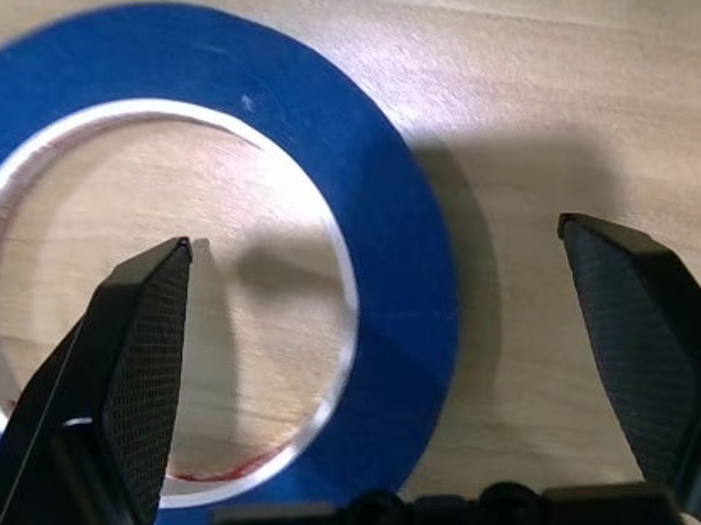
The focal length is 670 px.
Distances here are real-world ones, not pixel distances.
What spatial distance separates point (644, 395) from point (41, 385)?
0.084 meters

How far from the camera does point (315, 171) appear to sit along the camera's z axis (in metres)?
0.142

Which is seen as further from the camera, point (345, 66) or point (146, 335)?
point (345, 66)

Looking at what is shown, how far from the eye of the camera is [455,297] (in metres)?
0.144

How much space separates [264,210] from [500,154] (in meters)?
0.054

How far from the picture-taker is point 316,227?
147 mm

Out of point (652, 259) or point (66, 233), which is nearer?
point (652, 259)

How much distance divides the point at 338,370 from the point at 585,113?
78mm

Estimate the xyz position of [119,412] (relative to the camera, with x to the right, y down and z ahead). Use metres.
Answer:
(-0.030, 0.019, 0.086)

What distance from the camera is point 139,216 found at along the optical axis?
0.488ft

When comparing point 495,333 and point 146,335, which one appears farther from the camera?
point 495,333

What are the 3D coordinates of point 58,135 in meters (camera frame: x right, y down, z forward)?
(-0.064, -0.028, 0.142)

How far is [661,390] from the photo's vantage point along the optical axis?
0.094 m

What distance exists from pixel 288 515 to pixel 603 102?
0.113 metres

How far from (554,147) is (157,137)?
88 mm

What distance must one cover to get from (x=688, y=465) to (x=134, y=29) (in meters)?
0.128

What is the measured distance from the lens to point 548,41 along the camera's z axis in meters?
0.141

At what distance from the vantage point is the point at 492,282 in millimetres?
149

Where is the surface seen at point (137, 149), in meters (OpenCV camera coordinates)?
(-0.048, -0.025, 0.146)

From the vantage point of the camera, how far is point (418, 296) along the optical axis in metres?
0.144

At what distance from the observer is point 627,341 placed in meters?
0.105
